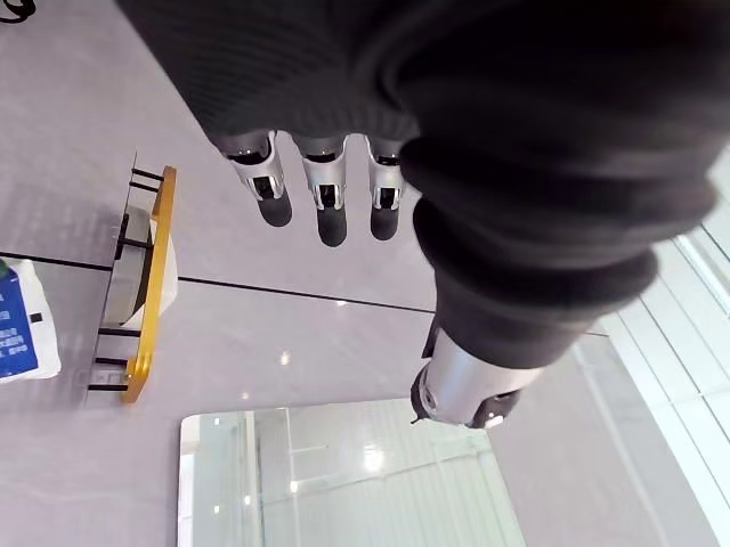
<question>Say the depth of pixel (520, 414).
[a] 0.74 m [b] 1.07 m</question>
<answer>a</answer>
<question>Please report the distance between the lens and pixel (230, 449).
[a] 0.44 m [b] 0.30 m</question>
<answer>a</answer>
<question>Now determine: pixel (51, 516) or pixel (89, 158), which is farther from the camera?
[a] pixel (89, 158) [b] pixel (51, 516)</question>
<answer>a</answer>
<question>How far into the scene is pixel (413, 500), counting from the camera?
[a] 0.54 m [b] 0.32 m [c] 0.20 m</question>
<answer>a</answer>
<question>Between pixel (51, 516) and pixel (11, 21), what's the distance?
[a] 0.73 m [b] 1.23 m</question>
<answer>a</answer>
